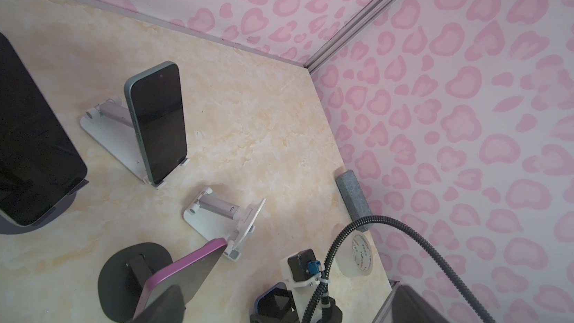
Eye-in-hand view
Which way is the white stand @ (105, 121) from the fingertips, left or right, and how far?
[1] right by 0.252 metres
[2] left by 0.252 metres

2

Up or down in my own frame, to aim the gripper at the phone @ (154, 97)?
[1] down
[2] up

2

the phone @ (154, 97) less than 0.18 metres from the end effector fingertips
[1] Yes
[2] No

2

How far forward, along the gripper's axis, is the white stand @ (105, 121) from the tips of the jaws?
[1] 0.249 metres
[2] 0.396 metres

1

